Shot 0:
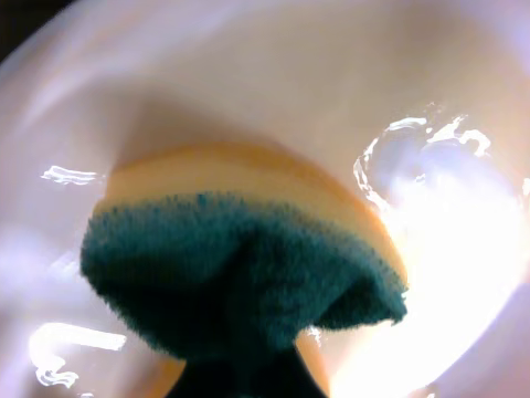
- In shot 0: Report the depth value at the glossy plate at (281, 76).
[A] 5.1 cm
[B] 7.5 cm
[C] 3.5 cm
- [B] 7.5 cm
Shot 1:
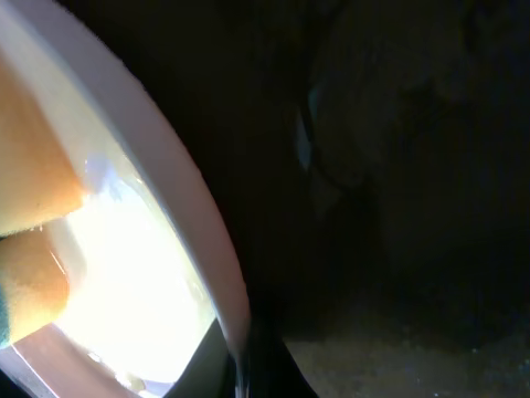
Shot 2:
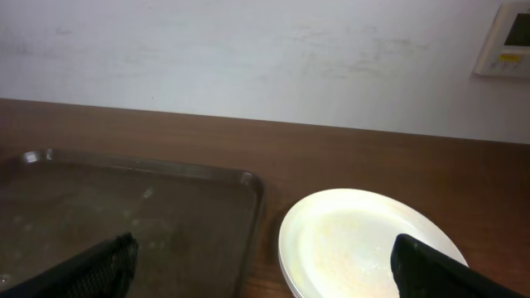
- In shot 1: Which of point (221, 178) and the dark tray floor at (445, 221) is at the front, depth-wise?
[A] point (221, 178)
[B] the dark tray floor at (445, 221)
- [B] the dark tray floor at (445, 221)
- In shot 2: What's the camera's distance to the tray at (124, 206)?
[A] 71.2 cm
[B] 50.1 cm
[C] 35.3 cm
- [C] 35.3 cm
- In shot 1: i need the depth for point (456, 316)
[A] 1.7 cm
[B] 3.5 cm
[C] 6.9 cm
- [C] 6.9 cm
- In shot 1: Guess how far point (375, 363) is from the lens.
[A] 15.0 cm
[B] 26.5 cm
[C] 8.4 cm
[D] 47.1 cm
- [C] 8.4 cm
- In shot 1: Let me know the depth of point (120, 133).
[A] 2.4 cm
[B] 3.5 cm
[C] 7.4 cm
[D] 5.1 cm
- [C] 7.4 cm
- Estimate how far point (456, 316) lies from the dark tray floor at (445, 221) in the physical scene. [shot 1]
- 2.0 cm
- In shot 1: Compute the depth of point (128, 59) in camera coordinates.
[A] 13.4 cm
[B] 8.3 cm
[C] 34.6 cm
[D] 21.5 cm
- [B] 8.3 cm
